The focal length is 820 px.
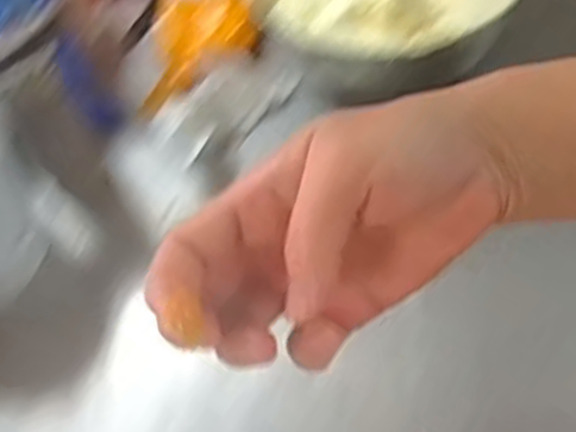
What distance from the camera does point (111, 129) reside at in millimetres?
777

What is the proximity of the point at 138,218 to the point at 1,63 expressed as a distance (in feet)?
0.607

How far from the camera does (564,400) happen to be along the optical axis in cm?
58.8

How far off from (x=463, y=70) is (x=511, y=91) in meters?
0.487

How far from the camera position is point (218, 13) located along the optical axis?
0.835 m

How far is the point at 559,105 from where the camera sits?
0.302m

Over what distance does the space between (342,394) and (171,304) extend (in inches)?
14.61

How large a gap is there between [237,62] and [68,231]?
0.715 feet

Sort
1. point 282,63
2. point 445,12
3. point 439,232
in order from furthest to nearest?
1. point 282,63
2. point 445,12
3. point 439,232

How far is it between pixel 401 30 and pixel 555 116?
0.401m

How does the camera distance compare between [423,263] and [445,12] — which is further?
[445,12]

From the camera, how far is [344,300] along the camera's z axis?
300mm

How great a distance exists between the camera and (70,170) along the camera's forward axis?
2.502 feet

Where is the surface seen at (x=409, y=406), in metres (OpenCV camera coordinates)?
(0.091, 0.141, 0.601)

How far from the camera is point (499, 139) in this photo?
29.2cm

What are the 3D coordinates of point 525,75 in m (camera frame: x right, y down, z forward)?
(0.090, -0.053, 0.305)

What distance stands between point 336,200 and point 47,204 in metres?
0.549

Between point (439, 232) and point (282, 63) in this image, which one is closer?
point (439, 232)

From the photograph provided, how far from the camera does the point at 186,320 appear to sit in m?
0.261

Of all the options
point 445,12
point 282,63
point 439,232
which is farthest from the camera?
point 282,63

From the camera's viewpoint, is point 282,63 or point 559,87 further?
point 282,63

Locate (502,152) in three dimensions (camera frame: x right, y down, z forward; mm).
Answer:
(78, -23, 292)

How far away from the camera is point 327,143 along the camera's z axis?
0.878ft
